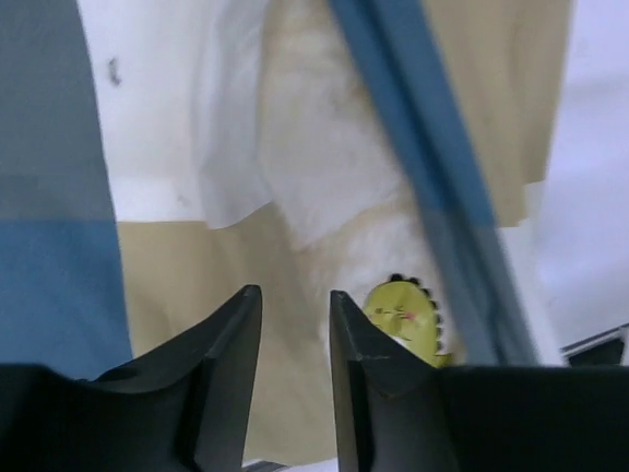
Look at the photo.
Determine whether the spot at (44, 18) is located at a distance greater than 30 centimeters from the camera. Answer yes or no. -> No.
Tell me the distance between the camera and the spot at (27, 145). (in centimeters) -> 21.8 centimeters.
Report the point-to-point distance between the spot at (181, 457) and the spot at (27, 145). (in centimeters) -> 21.7 centimeters.
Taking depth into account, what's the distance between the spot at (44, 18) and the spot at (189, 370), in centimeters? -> 20.9 centimeters.
